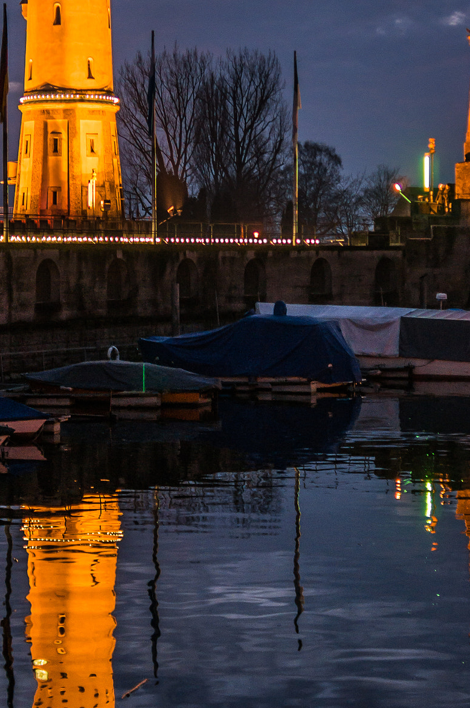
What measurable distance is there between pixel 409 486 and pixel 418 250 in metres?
48.1

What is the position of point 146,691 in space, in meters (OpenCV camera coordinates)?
(-1.01, 3.85, 15.47)

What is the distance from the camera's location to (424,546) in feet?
76.2

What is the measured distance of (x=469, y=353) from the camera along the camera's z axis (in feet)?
172

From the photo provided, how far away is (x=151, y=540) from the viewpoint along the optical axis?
23545 mm

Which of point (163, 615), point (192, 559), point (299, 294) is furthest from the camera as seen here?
point (299, 294)

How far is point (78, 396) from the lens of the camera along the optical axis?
41.4 m

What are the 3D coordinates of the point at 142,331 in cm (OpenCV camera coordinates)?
(-468, -114, 6693)

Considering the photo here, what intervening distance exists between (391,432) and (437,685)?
23.5 metres

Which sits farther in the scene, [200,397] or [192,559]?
[200,397]

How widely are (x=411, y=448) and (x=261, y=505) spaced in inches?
364

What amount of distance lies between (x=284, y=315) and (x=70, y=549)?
28.5 metres

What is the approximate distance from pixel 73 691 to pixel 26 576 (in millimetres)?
5547

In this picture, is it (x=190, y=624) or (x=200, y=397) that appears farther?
(x=200, y=397)

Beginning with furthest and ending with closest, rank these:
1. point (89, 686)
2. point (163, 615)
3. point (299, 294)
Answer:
1. point (299, 294)
2. point (163, 615)
3. point (89, 686)

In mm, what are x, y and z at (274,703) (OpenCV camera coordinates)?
(451, 3915, 15137)

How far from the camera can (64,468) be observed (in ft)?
104

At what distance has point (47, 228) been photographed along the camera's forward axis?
67405 millimetres

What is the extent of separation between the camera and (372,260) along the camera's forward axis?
78.7 meters

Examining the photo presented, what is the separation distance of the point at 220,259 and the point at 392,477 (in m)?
44.3

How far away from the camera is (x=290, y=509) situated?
26.9 m

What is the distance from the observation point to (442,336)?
52924 millimetres

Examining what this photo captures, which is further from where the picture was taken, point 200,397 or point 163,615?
point 200,397
